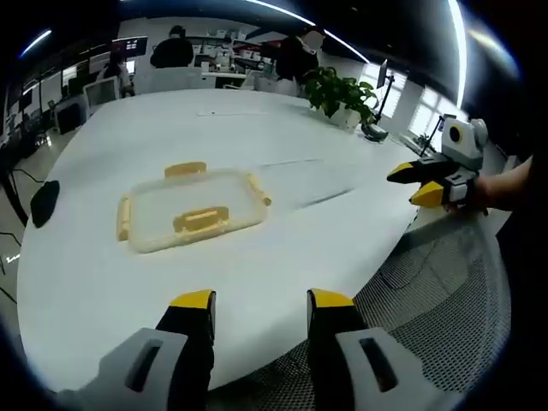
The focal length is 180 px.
- Straight-line distance, the surface at [216, 76] to the surface at [276, 138]? Use cm.
= 296.0
- 9.5 cm — is the surface at [134, 226] closer than that to the camera? Answer yes or no.
= no
- please estimate depth for the surface at [276, 138]
Use cm.
= 44.1
- Is it the surface at [406, 106] or the surface at [269, 266] that's farther from the camera?
= surface at [406, 106]
